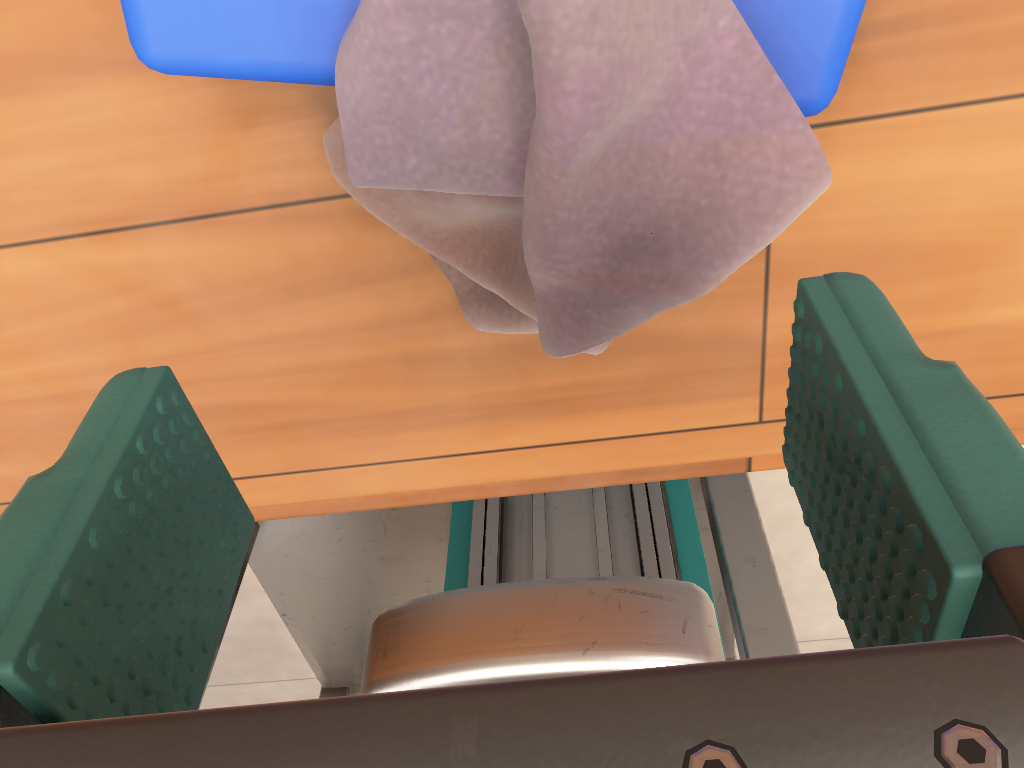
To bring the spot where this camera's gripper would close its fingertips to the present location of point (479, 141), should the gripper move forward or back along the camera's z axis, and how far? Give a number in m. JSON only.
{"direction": "forward", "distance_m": 0.042}

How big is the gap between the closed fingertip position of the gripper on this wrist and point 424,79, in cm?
7.8

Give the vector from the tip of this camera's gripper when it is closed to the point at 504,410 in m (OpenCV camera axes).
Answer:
(0.000, 0.005, 0.157)

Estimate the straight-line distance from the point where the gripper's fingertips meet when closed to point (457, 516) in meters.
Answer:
0.618

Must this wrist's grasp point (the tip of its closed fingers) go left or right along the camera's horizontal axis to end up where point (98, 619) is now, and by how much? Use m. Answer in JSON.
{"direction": "left", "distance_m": 0.048}

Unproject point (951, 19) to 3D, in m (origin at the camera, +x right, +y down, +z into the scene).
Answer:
(0.111, -0.092, 0.201)

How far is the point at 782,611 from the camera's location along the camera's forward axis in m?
0.613

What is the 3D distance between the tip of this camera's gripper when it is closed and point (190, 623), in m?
0.056

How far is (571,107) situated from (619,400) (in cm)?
15.1

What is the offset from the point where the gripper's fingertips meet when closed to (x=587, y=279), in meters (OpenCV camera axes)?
(0.020, -0.028, 0.046)

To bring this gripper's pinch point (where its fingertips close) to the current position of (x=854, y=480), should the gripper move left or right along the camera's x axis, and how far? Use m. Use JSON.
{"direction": "right", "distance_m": 0.046}

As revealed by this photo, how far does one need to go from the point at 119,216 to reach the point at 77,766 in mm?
210

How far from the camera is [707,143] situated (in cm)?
16.6

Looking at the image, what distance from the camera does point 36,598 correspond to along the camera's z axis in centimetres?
9.1

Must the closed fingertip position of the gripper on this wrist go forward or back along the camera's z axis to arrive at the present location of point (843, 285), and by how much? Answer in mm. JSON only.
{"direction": "back", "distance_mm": 21}

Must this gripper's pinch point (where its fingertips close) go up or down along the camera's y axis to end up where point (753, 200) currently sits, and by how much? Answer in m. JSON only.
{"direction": "up", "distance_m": 0.043}

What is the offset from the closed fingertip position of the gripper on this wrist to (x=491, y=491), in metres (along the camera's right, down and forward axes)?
(-0.006, 0.041, 0.206)

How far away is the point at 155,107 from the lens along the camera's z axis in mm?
219

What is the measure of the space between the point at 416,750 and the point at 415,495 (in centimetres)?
28.0

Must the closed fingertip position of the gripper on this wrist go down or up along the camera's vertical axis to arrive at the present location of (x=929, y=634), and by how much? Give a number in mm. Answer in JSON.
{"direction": "down", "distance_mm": 21}
